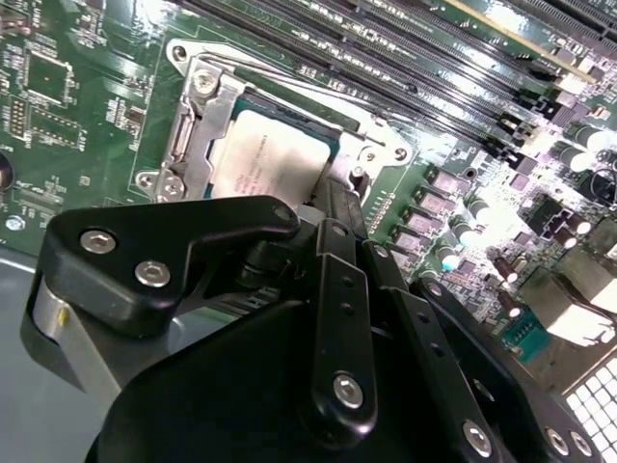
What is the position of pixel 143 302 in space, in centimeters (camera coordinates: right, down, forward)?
(-2.9, 1.3, 6.8)

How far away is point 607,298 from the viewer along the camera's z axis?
159 mm

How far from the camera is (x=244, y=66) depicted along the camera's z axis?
0.14 meters

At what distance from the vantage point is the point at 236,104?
145 mm

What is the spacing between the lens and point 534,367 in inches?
7.68

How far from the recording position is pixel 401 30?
135mm

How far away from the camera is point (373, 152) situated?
0.508 feet

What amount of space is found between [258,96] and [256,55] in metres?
0.01

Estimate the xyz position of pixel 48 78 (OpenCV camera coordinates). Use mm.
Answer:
(-101, -59, 147)

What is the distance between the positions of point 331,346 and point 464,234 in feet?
0.39

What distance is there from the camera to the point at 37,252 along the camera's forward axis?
0.613 feet

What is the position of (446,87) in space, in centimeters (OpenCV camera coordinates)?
(5.3, -5.4, 14.5)

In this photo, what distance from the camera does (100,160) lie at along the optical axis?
163 millimetres

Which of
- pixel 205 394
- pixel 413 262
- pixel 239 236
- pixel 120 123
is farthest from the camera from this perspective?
pixel 413 262

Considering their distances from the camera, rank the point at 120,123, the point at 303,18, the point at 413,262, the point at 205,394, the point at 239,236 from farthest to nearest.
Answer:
the point at 413,262 → the point at 120,123 → the point at 303,18 → the point at 239,236 → the point at 205,394

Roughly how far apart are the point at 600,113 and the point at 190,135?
0.16m

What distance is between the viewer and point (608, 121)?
0.15 meters

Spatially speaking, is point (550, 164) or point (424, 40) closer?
point (424, 40)

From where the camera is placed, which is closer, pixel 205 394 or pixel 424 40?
pixel 205 394

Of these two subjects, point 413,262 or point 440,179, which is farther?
point 413,262

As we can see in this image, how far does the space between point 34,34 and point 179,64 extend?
5.4cm

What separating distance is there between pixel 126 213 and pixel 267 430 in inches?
2.13

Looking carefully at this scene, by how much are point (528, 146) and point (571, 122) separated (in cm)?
2.9
